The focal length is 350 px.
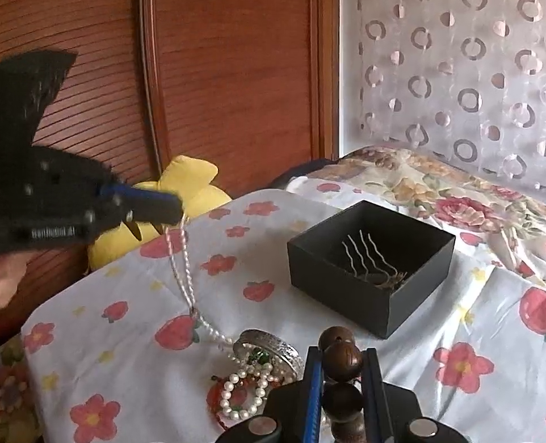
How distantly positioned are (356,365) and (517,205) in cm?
130.9

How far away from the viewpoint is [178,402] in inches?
10.29

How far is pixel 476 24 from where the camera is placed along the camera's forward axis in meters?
1.517

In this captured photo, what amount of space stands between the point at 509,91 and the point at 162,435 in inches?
83.54

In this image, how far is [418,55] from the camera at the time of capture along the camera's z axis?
1858 millimetres

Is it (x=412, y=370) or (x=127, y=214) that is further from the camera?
(x=412, y=370)

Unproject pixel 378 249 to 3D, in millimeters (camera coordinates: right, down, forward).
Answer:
(127, 33, 407)

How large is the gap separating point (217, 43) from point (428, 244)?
0.937 m

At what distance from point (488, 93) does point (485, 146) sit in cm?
32.7

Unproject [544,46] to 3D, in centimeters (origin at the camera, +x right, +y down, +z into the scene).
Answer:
(136.1, -103.3, 128.8)

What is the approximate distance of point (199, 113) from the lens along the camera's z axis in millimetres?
1032

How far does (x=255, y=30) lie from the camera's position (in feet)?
3.526

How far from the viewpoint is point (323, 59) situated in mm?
1332

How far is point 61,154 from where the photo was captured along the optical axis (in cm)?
23.5

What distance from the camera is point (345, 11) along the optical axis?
205.3 centimetres

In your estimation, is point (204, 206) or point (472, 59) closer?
point (204, 206)

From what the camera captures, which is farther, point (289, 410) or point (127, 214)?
point (127, 214)

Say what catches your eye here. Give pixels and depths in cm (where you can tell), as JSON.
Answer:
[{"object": "wooden wardrobe", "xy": [117, 33], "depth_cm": 78.8}, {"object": "dark wooden bead bracelet", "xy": [344, 401]}, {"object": "pearl necklace", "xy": [185, 282]}, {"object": "black open box", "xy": [373, 265], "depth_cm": 37.4}, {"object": "yellow plush toy", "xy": [190, 173], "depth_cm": 80.4}]
